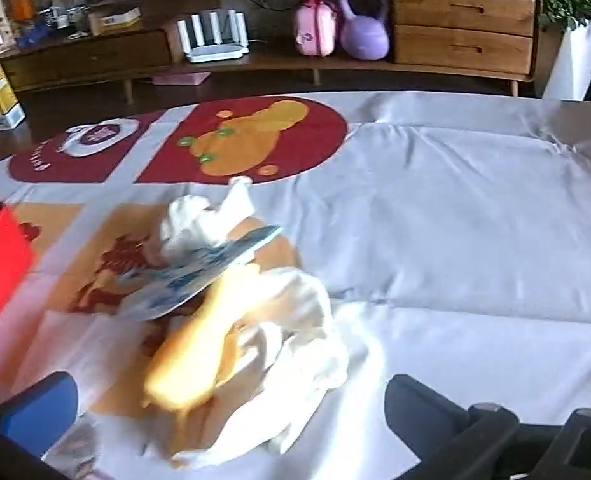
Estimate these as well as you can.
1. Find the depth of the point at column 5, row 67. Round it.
That's 1.85 m.
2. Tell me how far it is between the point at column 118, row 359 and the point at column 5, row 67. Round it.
The distance is about 2.20 m.
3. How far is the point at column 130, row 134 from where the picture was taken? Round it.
The camera is 0.59 m from the point at column 130, row 134.
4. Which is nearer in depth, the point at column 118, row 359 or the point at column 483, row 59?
It looks like the point at column 118, row 359 is nearer.
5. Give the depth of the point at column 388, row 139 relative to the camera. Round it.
About 0.52 m from the camera.
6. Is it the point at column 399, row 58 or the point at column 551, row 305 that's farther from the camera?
The farther one is the point at column 399, row 58.
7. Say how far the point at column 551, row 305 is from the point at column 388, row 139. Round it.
Roughly 0.27 m.
